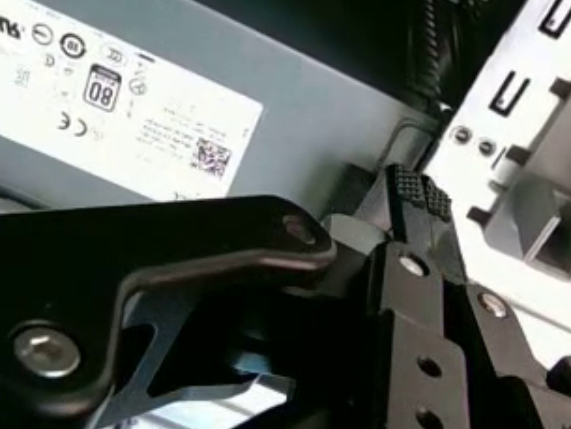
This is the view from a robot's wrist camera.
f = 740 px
<question>Is the point at (x=115, y=405) located more distant from the camera compared to the point at (x=259, y=156)?</question>
<answer>No.</answer>
<question>How far off is the point at (x=360, y=244) from whoever took this picture?</question>
<answer>13.6 cm.</answer>
<question>So how far away from us is the point at (x=349, y=64) in this picture?</question>
<answer>20.7 cm.</answer>
<question>how far away is the point at (x=197, y=122) from the camera in this shot</question>
<answer>21.2 cm.</answer>
<question>Could you work out the distance between the point at (x=115, y=405) and the point at (x=197, y=122)?</question>
<answer>12.8 cm.</answer>
<question>Give me the range from the camera to the point at (x=223, y=141).</question>
<answer>21.4 cm.</answer>
<question>what is distance between the point at (x=223, y=141) and the point at (x=259, y=156)</question>
<answer>1.1 cm.</answer>
<question>Is the point at (x=272, y=72) nearer than 30 cm to the camera or not?</question>
<answer>Yes.</answer>
